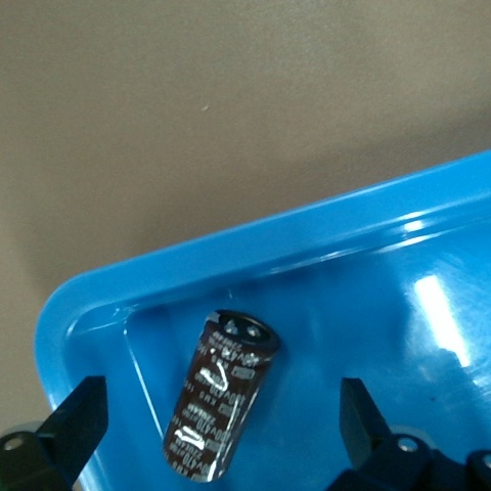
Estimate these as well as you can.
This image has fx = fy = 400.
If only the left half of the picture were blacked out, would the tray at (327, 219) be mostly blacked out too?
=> no
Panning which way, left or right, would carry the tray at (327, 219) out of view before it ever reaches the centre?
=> left
